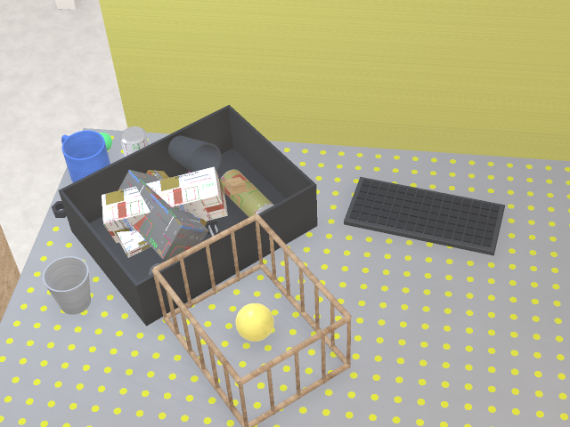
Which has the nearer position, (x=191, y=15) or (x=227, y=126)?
(x=227, y=126)

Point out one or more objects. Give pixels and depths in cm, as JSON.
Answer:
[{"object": "cup", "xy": [202, 156], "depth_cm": 189.3}, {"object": "mug", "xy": [85, 149], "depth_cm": 200.8}]

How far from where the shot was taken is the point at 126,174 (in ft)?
6.18

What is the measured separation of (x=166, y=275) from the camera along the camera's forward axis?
1.67 metres

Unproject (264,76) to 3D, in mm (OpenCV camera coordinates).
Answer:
(-49, -335, 2269)

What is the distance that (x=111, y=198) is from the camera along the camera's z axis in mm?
1770

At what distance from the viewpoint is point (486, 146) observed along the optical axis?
2.33m

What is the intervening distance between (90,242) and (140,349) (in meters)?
0.24

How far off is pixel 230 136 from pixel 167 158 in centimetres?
15.6

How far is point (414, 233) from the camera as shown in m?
1.83

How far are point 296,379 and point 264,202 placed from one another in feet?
1.38

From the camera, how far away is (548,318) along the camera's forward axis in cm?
169.8

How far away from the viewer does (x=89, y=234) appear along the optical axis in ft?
5.77

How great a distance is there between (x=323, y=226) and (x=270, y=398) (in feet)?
1.45

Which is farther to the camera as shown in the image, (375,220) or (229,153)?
(229,153)

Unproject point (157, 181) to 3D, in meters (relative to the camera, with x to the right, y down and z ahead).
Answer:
(-0.243, -0.062, 1.773)

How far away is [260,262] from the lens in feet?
5.88

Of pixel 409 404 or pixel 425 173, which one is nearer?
pixel 409 404
